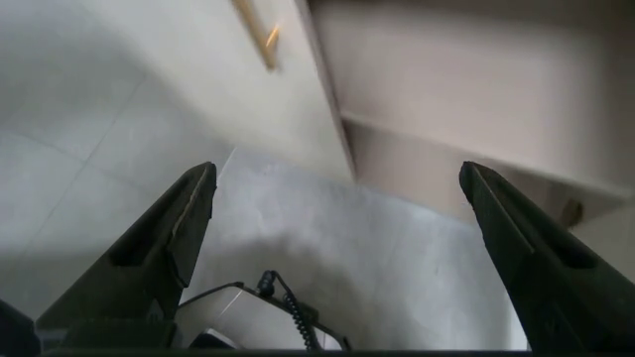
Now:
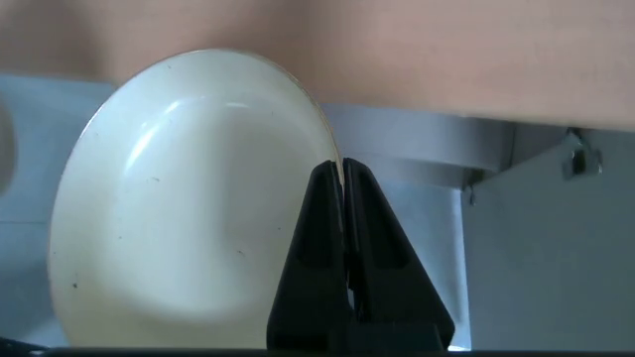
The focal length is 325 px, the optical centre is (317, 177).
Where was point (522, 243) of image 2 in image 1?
out of view
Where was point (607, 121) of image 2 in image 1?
out of view
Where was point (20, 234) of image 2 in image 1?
[14, 130]
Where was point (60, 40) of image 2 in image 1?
out of view
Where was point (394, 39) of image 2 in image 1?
out of view
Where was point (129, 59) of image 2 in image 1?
out of view
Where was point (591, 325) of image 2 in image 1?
out of view
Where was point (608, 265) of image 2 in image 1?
out of view
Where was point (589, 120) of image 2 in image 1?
out of view
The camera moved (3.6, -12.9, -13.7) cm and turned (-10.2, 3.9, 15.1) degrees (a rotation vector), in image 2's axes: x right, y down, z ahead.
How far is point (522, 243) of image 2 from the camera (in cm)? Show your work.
Same point in image 1: out of view, so can't triangulate
Estimated depth ≈ 44.5 cm
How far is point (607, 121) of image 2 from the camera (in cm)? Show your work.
Same point in image 1: out of view, so can't triangulate
Estimated depth ≈ 20.1 cm
